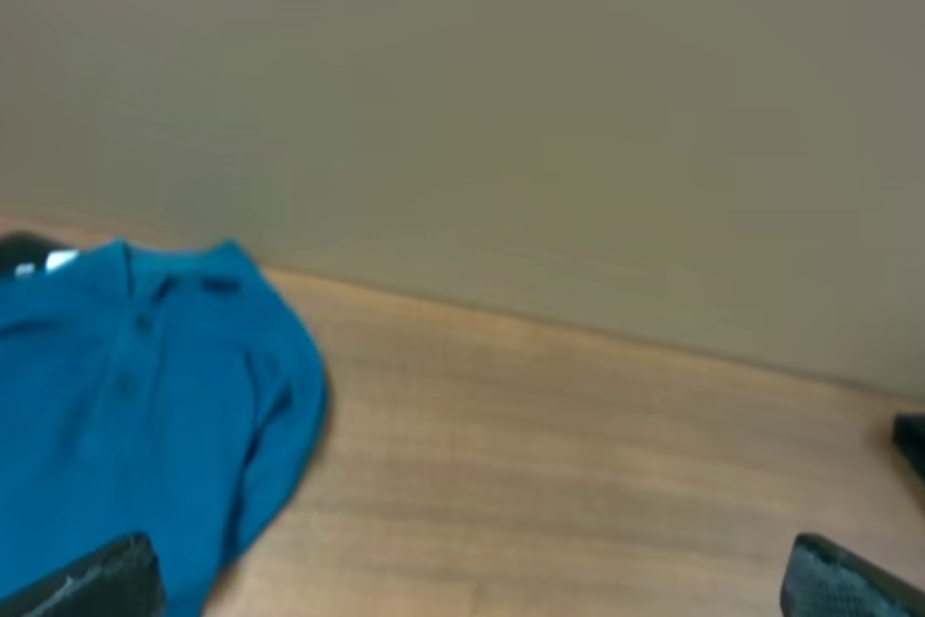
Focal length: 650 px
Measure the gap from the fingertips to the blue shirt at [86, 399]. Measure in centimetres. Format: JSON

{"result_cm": 44.0}

